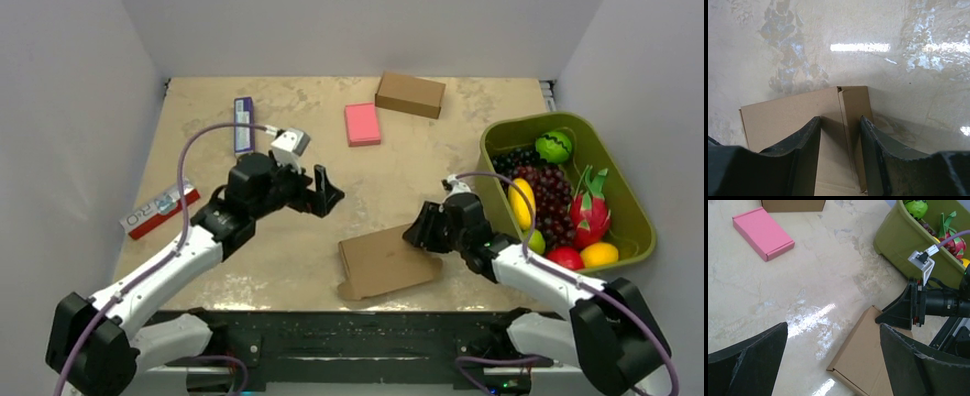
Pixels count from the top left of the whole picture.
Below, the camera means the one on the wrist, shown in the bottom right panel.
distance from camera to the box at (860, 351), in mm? 335 millimeters
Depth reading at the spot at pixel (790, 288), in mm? 385 millimeters
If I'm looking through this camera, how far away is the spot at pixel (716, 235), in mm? 369 millimeters
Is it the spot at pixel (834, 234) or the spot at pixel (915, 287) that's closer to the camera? the spot at pixel (915, 287)
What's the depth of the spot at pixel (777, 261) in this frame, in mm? 399 millimeters
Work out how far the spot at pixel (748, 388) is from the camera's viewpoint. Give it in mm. 85 millimeters
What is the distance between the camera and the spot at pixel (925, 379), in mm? 68 millimeters
